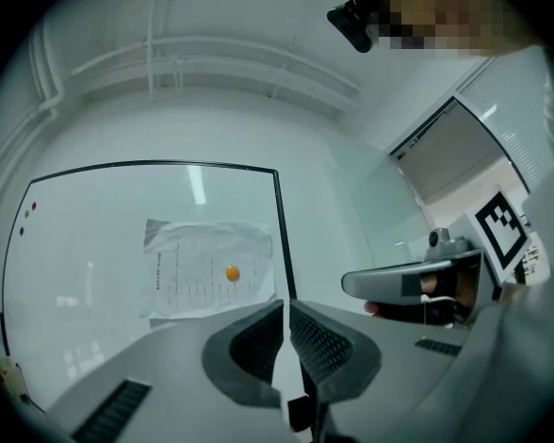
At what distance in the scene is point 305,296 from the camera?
24.23 inches

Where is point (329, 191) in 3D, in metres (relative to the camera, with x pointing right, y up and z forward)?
(0.384, 0.223, 1.001)

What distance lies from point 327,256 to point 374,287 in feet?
2.281

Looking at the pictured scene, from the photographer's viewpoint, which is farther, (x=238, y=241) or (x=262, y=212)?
(x=262, y=212)

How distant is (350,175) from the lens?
2.396ft

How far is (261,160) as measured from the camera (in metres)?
0.939

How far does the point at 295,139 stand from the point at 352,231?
0.954 meters

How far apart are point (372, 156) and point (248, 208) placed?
116.3 cm

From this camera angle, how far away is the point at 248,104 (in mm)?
1311

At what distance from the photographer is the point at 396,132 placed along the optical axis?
3.336 ft

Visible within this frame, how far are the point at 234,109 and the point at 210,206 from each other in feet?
4.470

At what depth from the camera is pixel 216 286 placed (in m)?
0.275

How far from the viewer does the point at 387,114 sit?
1.068m

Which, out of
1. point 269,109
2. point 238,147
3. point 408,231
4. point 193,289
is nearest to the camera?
point 193,289

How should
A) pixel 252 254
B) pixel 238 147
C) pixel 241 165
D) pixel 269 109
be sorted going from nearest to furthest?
pixel 252 254 < pixel 241 165 < pixel 238 147 < pixel 269 109

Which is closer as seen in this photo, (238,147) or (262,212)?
(262,212)

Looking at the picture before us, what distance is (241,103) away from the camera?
128.4 cm

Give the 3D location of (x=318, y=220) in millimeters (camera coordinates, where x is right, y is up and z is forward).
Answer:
(257, 10, 848)

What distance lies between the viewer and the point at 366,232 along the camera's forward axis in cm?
57.1

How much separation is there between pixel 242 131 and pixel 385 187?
3.789 feet

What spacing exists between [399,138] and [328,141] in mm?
894

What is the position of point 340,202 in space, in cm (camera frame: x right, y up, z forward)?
(46.9, 14.7, 99.1)

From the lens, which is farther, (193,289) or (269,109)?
(269,109)
